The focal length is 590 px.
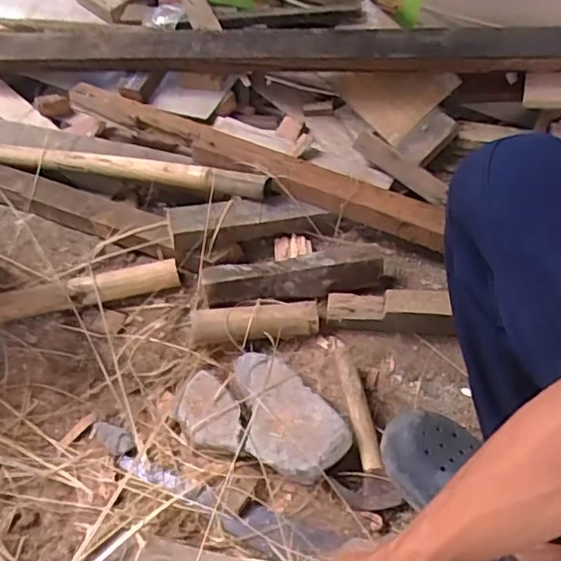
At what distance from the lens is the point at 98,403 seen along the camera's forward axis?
0.873 metres

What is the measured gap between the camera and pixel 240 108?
1.132m

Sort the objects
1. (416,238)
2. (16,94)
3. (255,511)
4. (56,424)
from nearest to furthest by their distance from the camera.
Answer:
1. (255,511)
2. (56,424)
3. (416,238)
4. (16,94)

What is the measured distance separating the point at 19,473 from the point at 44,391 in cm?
11.8

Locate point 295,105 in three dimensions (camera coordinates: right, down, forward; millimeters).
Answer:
(29, -324, 1104)

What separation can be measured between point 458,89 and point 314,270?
1.482 ft

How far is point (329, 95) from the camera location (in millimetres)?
1078

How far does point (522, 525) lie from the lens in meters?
0.391

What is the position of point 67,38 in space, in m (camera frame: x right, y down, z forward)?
(-0.407, -0.463, 1.133)

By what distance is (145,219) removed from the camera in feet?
3.233

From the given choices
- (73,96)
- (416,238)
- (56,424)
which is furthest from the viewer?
(73,96)

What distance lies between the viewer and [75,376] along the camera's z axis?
89.6cm

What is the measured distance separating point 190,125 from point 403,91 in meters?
0.380

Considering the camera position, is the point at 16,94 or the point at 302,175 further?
the point at 16,94

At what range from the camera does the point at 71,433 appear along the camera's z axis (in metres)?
0.839

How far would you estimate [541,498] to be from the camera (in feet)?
1.250

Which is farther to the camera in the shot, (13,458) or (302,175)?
(302,175)

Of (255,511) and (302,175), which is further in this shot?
(302,175)

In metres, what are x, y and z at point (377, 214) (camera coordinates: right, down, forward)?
(0.152, -0.104, 0.935)

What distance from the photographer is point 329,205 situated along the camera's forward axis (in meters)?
0.945

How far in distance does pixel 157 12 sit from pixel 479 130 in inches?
25.65

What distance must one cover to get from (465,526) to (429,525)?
3.0cm

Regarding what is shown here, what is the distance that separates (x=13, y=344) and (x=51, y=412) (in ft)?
0.393
